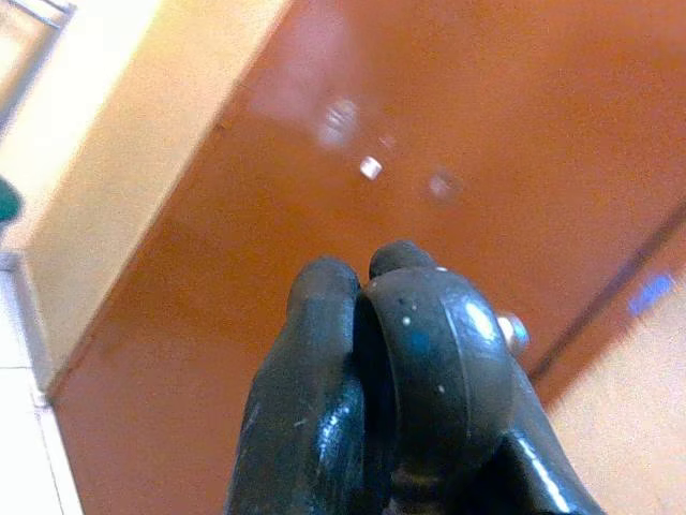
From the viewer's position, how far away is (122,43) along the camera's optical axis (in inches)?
46.25

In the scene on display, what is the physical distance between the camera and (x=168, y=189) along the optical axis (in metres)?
0.960

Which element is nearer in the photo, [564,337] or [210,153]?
[564,337]

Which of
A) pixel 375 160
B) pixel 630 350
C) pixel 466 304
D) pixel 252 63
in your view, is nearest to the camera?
pixel 466 304

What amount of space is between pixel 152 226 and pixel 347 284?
3.177 ft

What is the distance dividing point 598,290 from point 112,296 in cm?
94.9

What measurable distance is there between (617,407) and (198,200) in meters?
0.778

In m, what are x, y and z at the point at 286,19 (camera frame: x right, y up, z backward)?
(-0.114, 0.465, -0.867)

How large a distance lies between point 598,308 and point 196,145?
0.807m

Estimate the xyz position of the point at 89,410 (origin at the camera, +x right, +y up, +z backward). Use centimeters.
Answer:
(-54.5, -34.1, -92.5)

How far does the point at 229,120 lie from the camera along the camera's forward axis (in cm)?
88.9

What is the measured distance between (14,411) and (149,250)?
53.6 cm

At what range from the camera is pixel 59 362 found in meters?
1.045

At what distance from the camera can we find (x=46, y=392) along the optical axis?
41.15 inches

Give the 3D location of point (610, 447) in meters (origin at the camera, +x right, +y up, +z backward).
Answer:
(0.249, -0.183, -0.401)

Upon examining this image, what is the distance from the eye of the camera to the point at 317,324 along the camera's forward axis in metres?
0.065

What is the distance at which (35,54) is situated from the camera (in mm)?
1023

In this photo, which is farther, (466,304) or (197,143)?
(197,143)

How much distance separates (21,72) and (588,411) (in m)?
1.293

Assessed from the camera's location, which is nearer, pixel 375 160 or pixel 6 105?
pixel 375 160

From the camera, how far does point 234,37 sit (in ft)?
3.108

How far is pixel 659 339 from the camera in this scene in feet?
1.360

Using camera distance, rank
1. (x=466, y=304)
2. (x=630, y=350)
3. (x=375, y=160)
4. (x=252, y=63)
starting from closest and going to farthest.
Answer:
1. (x=466, y=304)
2. (x=630, y=350)
3. (x=375, y=160)
4. (x=252, y=63)
